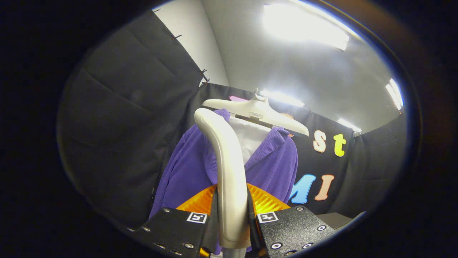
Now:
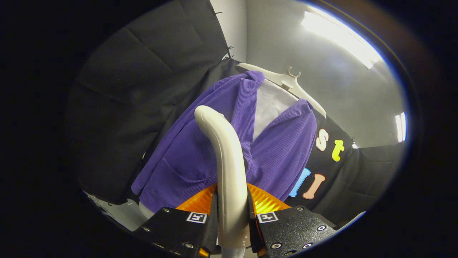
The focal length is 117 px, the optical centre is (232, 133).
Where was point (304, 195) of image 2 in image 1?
[316, 197]
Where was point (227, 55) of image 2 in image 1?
[204, 79]
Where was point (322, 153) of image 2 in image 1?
[324, 153]
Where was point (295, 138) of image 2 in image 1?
[270, 176]
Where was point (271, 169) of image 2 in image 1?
hidden
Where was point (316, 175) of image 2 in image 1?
[323, 177]
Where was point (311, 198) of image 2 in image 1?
[324, 198]
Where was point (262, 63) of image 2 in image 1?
[245, 77]
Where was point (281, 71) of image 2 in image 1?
[262, 79]
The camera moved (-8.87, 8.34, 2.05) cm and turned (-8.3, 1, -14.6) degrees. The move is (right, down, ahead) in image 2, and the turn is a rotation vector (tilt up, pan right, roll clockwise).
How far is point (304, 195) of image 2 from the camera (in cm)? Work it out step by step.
Same point in image 1: (316, 197)
Lens distortion: too large to triangulate
Estimated depth ≈ 71.7 cm
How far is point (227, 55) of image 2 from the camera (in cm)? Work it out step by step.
Same point in image 1: (204, 79)
Lens distortion: too large to triangulate
Estimated depth ≈ 111.6 cm
